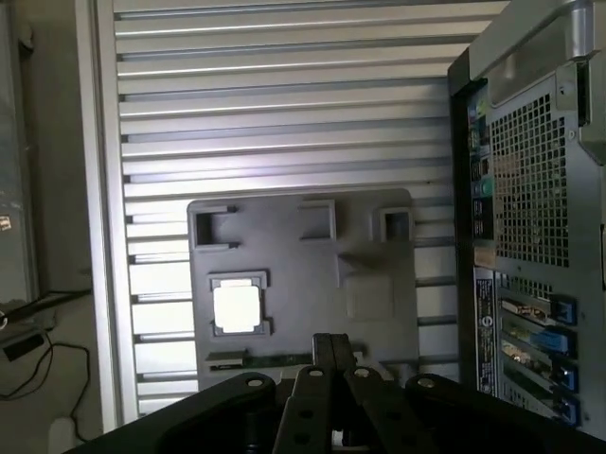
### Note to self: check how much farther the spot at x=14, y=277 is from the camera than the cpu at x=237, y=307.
73.3 centimeters.

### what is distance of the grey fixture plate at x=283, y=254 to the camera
36.0 centimeters.

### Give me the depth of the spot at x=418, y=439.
7.3 centimeters.

